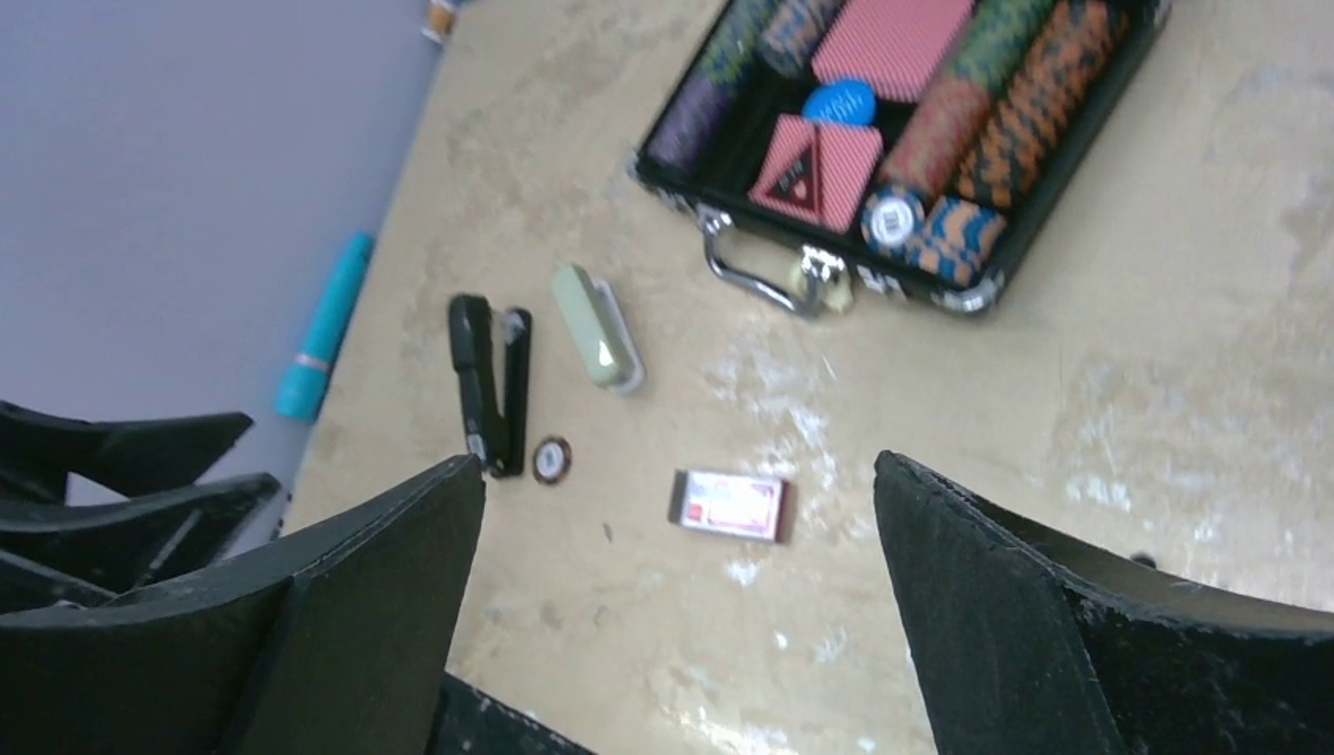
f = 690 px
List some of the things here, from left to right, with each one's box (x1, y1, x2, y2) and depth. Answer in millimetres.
- small black object: [0, 401, 253, 505], 370 mm
- teal marker: [275, 233, 374, 422], 760 mm
- small black object: [448, 294, 532, 478], 545 mm
- poker chip: [532, 436, 573, 484], 538 mm
- red playing card deck: [749, 115, 883, 233], 452 mm
- red playing card deck: [812, 0, 972, 102], 447 mm
- poker chip: [862, 186, 925, 256], 412 mm

